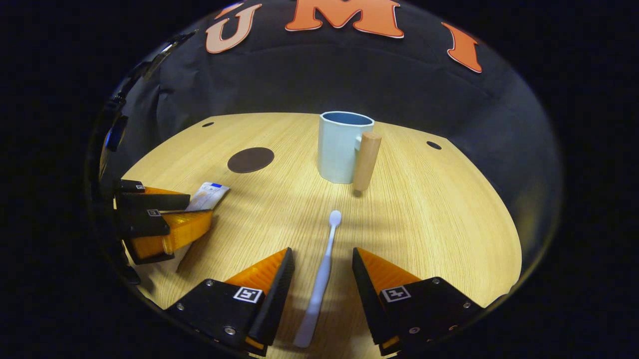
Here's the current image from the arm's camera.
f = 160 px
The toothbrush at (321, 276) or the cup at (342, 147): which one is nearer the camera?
toothbrush

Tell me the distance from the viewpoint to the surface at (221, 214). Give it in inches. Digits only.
7.6

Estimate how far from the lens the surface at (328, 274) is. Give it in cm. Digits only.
13.8

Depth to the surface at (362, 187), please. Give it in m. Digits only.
0.205

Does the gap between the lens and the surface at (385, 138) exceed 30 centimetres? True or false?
true

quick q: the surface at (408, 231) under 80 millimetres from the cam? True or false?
false

